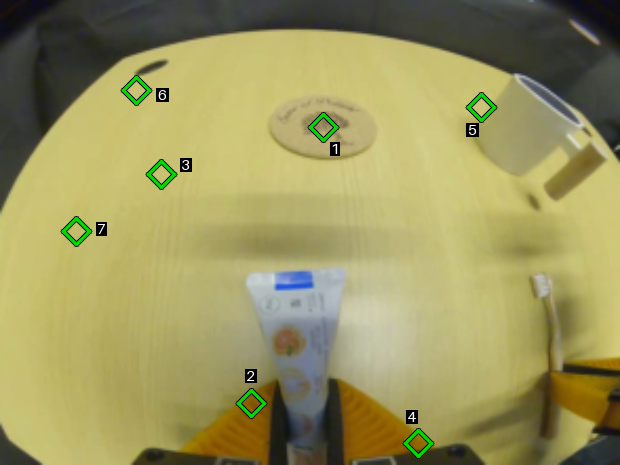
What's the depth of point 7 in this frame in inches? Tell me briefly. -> Point 7 sits 6.8in from the camera.
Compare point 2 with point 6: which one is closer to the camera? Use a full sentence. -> Comparing point 2 and point 6, the smaller distance from the camera belongs to point 2.
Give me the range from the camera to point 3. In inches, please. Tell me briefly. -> The range from the camera to point 3 is 7.9in.
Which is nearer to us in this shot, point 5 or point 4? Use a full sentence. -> In this photo, of point 5 and point 4, the one closer to the camera is point 4.
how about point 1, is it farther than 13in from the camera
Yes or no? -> No.
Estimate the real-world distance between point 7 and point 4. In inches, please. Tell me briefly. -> The estimated distance from point 4 to point 7 is 11.0in.
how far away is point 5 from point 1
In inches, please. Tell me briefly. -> The estimated distance from point 5 to point 1 is 10.1in.
